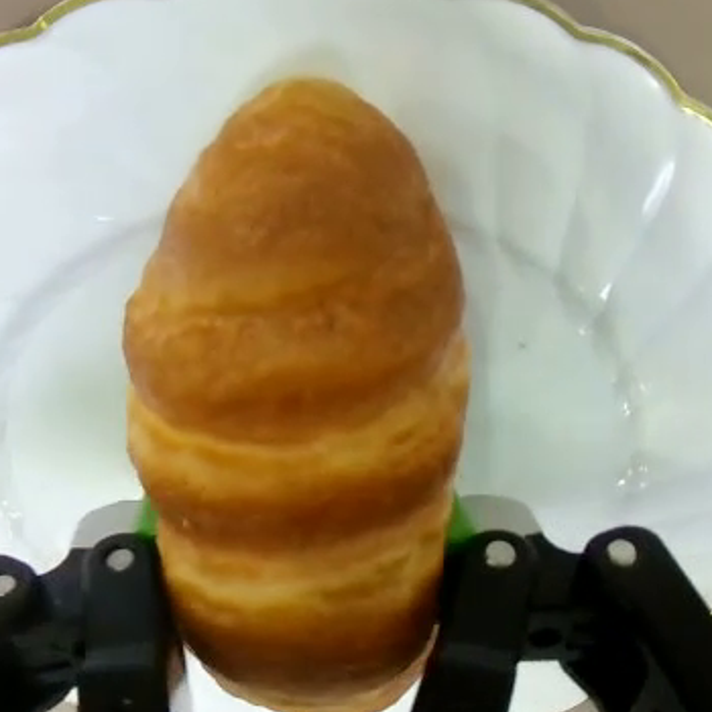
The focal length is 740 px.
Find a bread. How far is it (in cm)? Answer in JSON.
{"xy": [295, 348], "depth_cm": 9.2}
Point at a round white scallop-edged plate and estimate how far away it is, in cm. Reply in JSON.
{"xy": [639, 293], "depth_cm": 12.4}
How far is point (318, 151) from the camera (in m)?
0.096
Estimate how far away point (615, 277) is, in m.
0.124
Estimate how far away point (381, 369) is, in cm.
9.3
